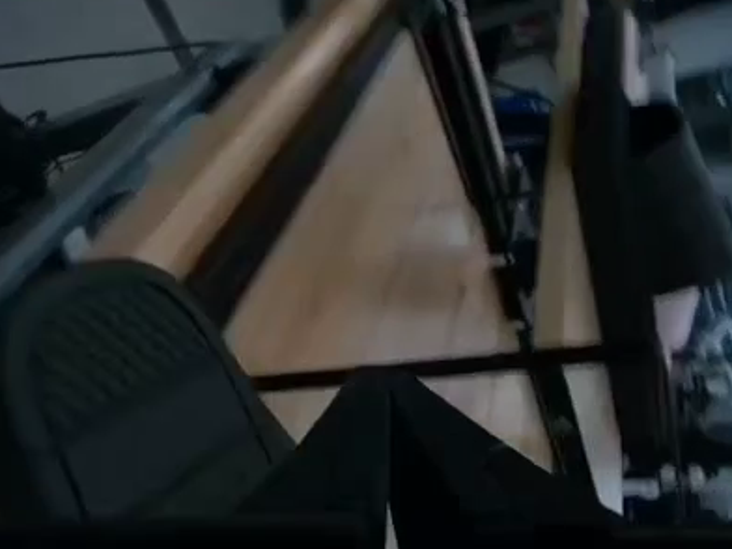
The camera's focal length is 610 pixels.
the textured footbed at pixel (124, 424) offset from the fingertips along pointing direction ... 5cm.
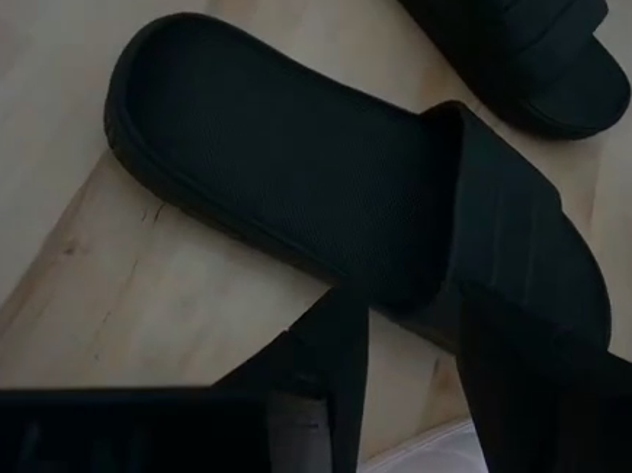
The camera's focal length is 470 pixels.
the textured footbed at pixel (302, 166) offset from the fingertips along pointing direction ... 11cm.
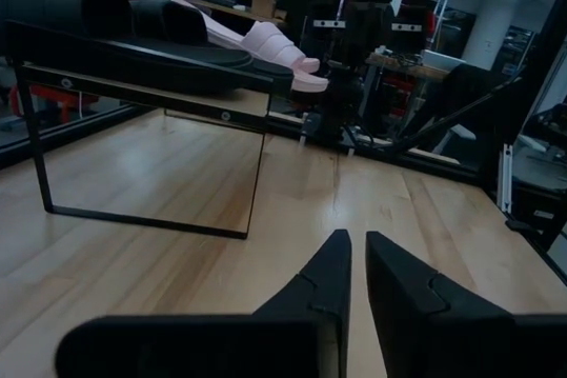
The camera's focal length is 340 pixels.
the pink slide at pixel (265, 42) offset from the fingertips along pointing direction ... 42cm.
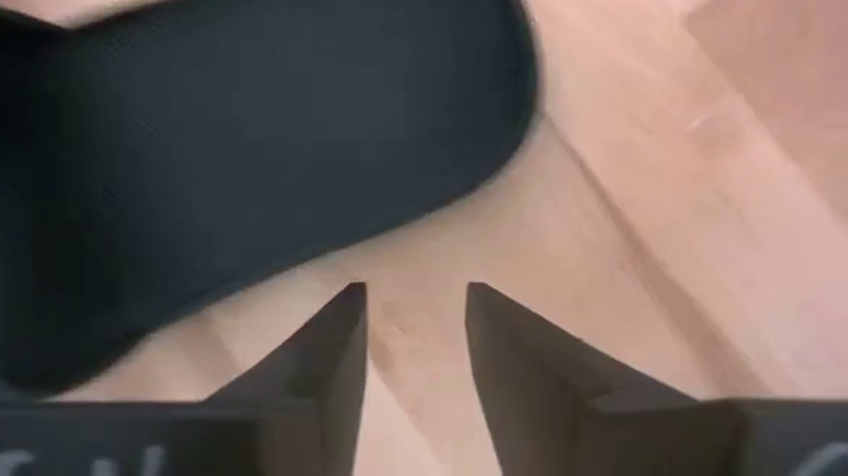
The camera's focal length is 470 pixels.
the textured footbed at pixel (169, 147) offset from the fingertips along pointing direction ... 5cm.
